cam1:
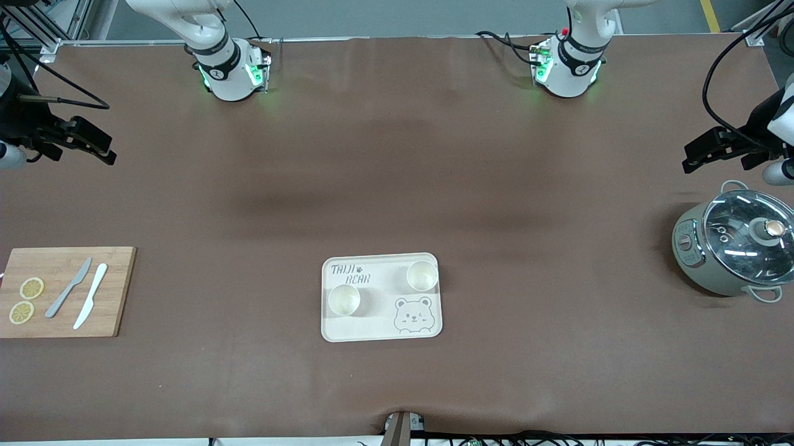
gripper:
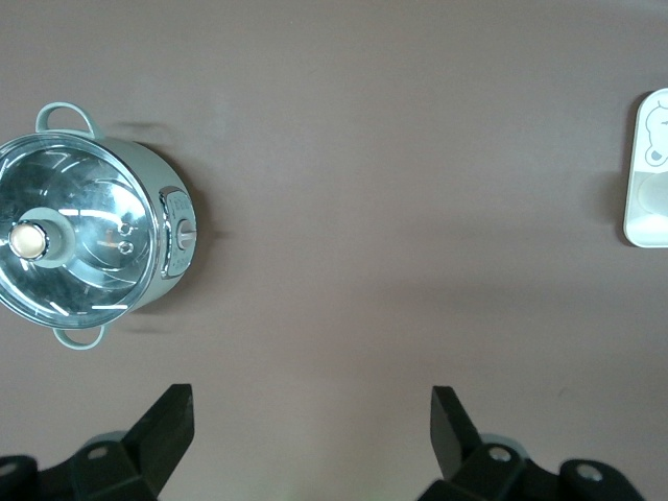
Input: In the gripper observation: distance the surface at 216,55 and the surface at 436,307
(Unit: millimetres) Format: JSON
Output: {"result_mm": 491}
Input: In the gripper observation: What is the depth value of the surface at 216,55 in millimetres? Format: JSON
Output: {"result_mm": 572}
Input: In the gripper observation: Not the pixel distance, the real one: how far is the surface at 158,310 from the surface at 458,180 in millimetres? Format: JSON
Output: {"result_mm": 504}
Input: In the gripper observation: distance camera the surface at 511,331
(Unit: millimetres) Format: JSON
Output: {"result_mm": 624}
